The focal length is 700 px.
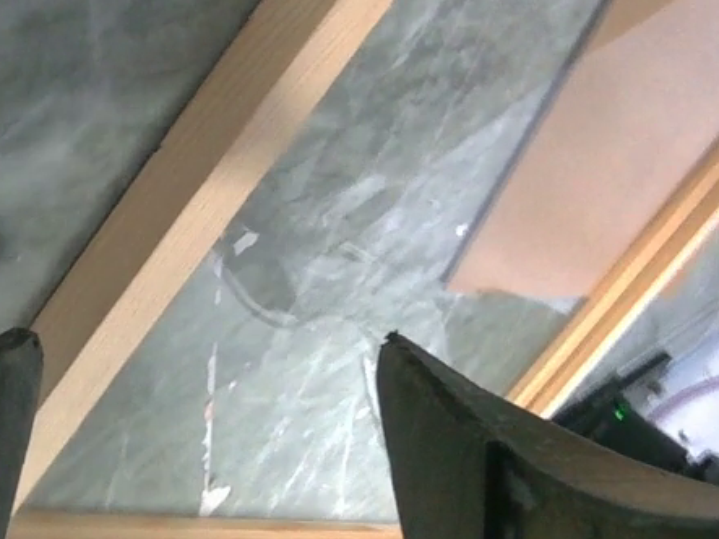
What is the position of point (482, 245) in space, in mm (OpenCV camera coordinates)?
(50, -10, 308)

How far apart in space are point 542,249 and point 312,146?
0.576 feet

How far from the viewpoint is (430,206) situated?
0.873ft

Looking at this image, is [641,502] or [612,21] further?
[612,21]

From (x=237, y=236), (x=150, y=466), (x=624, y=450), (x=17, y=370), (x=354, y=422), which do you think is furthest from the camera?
(x=624, y=450)

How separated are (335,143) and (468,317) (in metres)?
0.16

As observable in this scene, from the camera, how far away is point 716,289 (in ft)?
2.12

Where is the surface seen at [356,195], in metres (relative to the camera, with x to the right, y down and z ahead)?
(-0.002, -0.024, 0.231)

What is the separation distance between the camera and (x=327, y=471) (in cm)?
33.3

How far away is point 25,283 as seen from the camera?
6.24 inches

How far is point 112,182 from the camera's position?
6.34 inches

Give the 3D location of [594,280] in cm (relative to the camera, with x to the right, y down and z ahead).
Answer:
(12.8, 0.6, 41.8)

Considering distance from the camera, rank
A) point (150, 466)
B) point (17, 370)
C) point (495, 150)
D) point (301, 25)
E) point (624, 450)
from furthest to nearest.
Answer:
point (624, 450) > point (495, 150) > point (150, 466) > point (301, 25) > point (17, 370)

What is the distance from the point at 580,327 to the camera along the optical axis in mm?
434

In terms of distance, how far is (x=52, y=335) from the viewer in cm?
16.2

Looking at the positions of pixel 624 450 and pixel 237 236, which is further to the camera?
pixel 624 450

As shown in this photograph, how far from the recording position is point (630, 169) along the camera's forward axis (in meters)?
0.36

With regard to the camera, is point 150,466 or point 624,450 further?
point 624,450

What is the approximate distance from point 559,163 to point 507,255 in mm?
46

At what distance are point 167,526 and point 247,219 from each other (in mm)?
130

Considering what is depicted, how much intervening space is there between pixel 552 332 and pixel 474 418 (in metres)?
0.34

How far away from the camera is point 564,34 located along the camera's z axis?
26.3cm

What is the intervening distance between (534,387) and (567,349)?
0.094 ft
